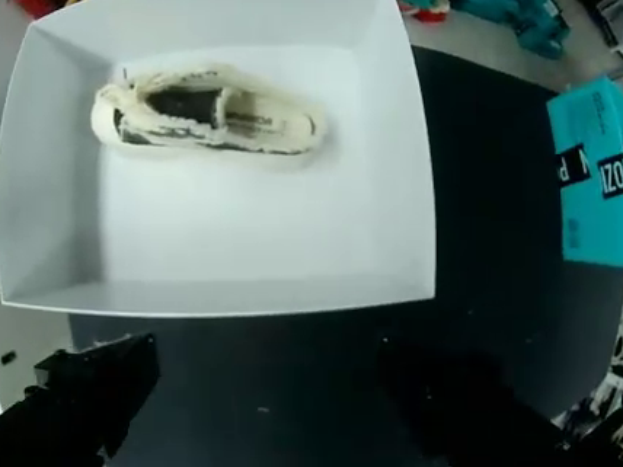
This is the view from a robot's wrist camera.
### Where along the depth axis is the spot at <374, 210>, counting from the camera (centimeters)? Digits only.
34.3

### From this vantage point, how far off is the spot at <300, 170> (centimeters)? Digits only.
34.0

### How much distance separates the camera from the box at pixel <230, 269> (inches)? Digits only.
13.0

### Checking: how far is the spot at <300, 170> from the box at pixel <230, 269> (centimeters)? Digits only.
13.5

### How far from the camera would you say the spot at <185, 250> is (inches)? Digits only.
12.7

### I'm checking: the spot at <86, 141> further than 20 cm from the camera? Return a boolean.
true

